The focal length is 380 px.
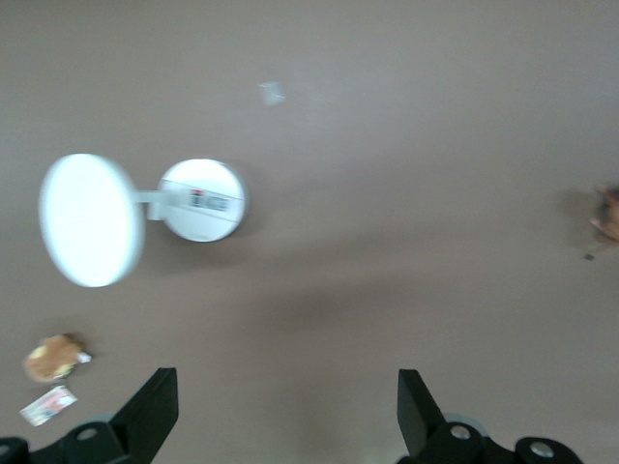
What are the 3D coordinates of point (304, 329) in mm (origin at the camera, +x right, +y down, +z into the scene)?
(-13, 148, 598)

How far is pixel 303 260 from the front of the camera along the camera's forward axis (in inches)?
22.63

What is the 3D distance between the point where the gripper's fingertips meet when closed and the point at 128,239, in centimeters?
20.9

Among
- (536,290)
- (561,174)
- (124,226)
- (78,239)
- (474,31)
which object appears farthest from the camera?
(536,290)

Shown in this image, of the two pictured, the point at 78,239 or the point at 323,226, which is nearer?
the point at 78,239

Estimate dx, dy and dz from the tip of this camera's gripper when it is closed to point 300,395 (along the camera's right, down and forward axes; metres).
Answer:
(-0.010, 0.204, 0.458)

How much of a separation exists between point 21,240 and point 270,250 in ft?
1.284

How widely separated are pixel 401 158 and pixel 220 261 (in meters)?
0.313

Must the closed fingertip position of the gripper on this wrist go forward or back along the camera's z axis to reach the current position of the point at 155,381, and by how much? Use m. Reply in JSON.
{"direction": "back", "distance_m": 0.028}

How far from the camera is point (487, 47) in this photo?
508mm

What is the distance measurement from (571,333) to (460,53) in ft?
1.512

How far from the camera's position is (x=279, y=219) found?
1.848ft

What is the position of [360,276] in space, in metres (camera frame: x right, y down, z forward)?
(0.073, 0.063, 0.578)

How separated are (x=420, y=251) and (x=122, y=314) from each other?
483mm

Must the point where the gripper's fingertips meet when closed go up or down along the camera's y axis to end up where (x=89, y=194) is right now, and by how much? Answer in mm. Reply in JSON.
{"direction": "up", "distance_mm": 97}

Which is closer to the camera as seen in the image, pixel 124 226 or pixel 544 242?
pixel 124 226

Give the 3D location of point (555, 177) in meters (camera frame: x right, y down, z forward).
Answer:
(0.353, -0.086, 0.540)

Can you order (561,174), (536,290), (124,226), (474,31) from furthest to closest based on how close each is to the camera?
(536,290)
(561,174)
(474,31)
(124,226)

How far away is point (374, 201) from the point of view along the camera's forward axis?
0.554m

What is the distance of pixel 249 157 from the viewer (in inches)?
21.48

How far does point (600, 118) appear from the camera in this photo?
0.522 metres

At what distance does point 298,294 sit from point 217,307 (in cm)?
13.1

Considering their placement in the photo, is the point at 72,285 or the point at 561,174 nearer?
the point at 561,174

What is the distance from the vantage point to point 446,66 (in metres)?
0.514

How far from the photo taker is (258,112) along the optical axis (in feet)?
1.747

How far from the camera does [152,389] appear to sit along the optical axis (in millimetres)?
129

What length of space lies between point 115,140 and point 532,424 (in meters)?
0.803
